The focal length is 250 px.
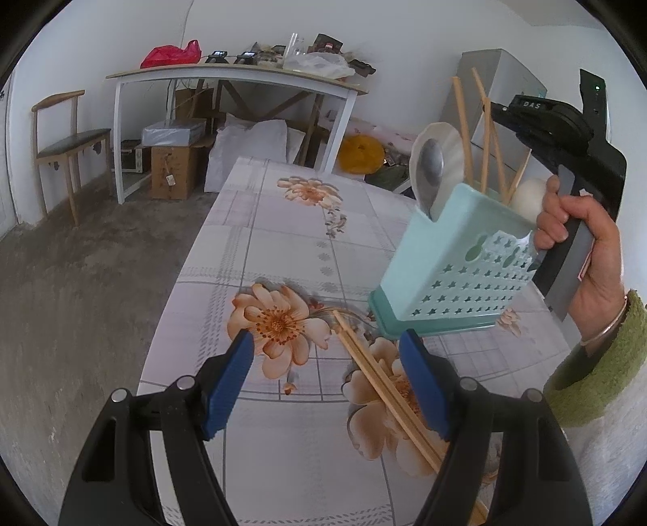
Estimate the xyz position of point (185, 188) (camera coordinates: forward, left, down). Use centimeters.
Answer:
(107.5, 70.4, -42.8)

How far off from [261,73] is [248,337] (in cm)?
92.7

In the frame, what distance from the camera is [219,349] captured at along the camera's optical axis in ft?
0.505

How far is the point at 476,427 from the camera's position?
0.050m

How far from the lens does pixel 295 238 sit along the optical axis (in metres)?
0.280

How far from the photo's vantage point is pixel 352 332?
7.58 inches

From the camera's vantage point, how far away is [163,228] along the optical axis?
0.912 meters

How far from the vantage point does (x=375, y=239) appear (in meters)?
0.330

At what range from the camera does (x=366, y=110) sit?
1663 mm

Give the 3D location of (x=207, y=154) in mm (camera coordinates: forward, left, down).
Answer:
(1132, 629, -636)

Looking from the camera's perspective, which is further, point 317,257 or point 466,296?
point 317,257

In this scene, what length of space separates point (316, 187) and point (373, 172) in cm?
139.6

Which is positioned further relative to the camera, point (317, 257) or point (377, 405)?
point (317, 257)

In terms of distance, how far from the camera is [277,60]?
81.6 centimetres

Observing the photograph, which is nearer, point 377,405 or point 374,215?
point 377,405

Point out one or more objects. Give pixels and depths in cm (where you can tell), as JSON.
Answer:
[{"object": "pale teal utensil holder", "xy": [457, 263], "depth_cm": 15.8}, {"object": "white cluttered worktable", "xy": [227, 77], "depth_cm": 65.2}, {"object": "green sleeve", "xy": [600, 367]}, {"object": "metal spoon", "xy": [430, 165], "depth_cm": 14.1}, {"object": "white ladle", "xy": [448, 141], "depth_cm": 15.6}, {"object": "flowered table", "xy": [283, 227], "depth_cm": 29.2}]

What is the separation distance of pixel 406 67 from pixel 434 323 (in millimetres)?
2133

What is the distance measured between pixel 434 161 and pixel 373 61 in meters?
2.019
